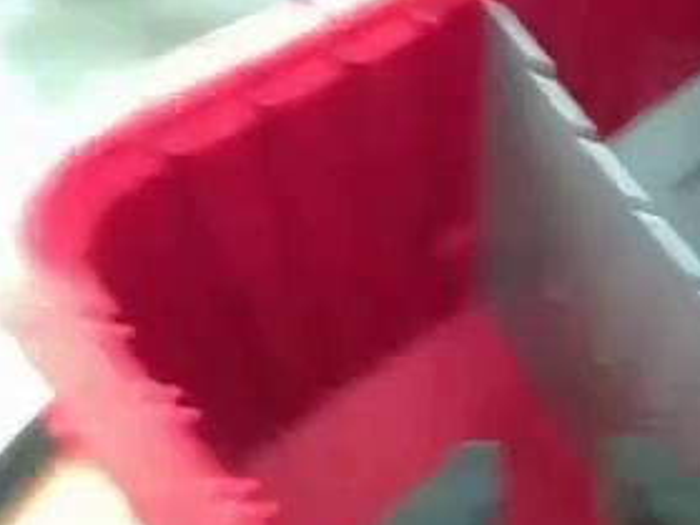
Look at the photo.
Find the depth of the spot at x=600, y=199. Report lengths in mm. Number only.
266
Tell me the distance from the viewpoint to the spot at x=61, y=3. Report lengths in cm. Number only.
194.6
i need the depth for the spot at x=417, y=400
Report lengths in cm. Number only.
39.5
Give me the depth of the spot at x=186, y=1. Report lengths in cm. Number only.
191.7
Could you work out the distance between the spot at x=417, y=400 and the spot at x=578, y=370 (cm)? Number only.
8.9
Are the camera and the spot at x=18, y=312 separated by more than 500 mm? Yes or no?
no
